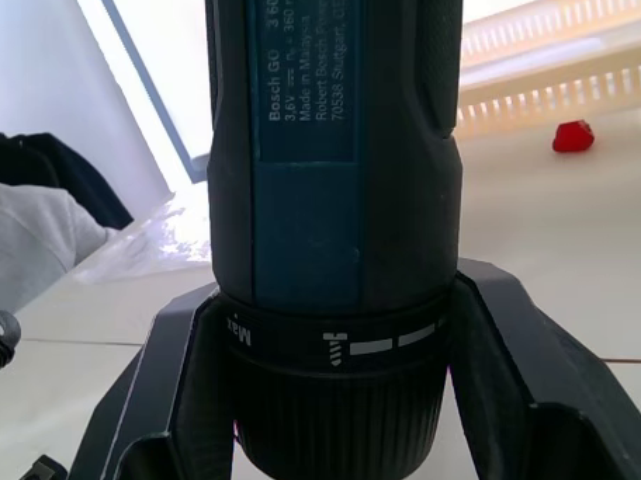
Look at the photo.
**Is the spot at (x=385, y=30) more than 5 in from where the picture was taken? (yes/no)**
no

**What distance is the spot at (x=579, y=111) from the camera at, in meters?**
0.39

